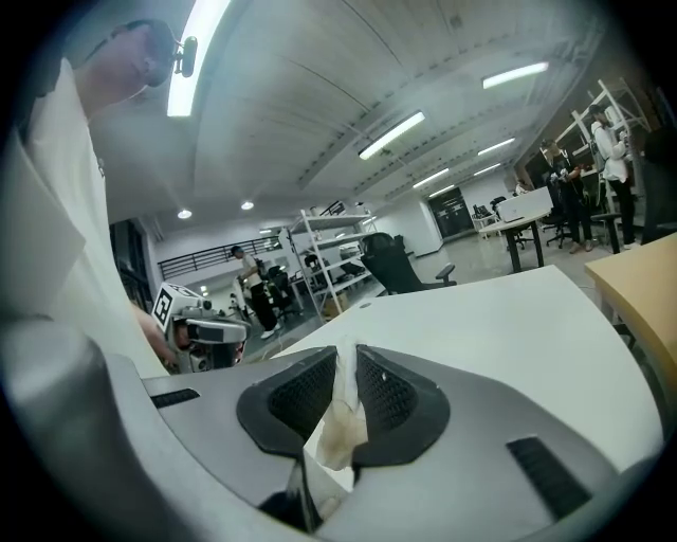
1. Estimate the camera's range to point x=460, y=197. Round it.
The camera is separated from point x=460, y=197 by 4.9 m.
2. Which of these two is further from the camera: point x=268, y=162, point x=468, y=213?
Of the pair point x=268, y=162 and point x=468, y=213, the one farther out is point x=468, y=213.
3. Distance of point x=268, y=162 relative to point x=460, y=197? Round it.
Point x=268, y=162 lies at a distance from point x=460, y=197 of about 6.2 m.
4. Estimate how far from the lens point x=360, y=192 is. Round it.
The image puts point x=360, y=192 at a depth of 4.4 m.
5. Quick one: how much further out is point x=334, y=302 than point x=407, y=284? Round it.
How much farther point x=334, y=302 is than point x=407, y=284 from the camera: 1.3 m.
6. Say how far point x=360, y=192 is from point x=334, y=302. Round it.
The estimated distance from point x=334, y=302 to point x=360, y=192 is 3.4 m.
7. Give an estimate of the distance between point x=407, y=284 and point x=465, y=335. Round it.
The vector from point x=407, y=284 to point x=465, y=335 has a length of 0.9 m.
